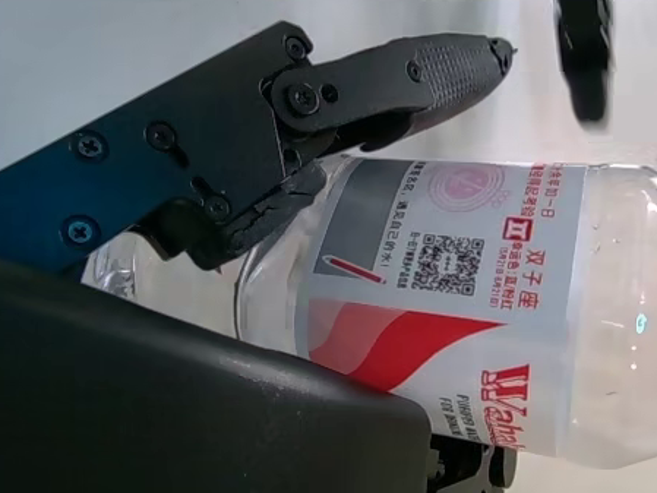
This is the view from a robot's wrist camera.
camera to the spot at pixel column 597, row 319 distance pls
7.6 cm
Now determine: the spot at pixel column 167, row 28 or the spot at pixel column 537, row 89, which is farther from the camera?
the spot at pixel column 537, row 89
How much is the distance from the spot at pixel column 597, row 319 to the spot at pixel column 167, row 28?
12.5 cm
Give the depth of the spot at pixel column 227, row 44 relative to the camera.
16.3 cm
